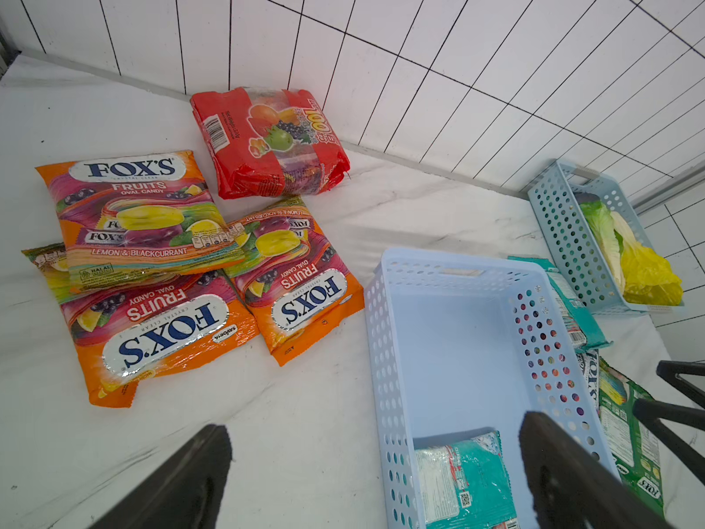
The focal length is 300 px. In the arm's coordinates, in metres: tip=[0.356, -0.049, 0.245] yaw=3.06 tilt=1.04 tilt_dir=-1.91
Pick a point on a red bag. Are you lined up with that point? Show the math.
Red bag: pixel (273, 142)
Spot straight below the gripper: (258, 440)
Error right in the picture ~ -0.037 m (measured in the arm's xy plane; from this camera angle, the point appears right of the landing spot)
Error up in the picture ~ 0.293 m
Picture right, in the arm's axes = (cos(yaw), sin(yaw)) = (cos(3.06), sin(3.06)) = (-0.997, 0.082)
Picture up, in the arm's axes = (-sin(yaw), cos(yaw)) = (-0.082, -0.997)
Move = error right * picture right + error up * picture up = -0.037 * (-0.997, 0.082) + 0.293 * (-0.082, -0.997) = (0.013, -0.295) m
Target = tip + move = (0.356, -0.049) + (0.013, -0.295) = (0.369, -0.344) m
Distance to move = sqrt(0.013**2 + (-0.295)**2) = 0.295 m
Lined up (within 0.02 m)? 0.295 >= 0.02, so no
